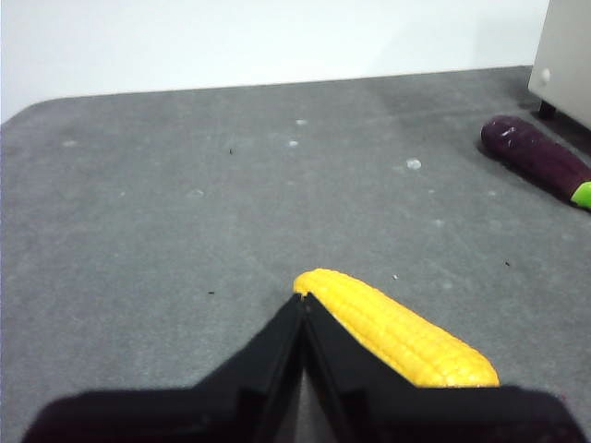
Query: In this image, how far are the gripper's fingertips from the yellow corn cob @ (421, 351)? Use meters.
Result: 0.099 metres.
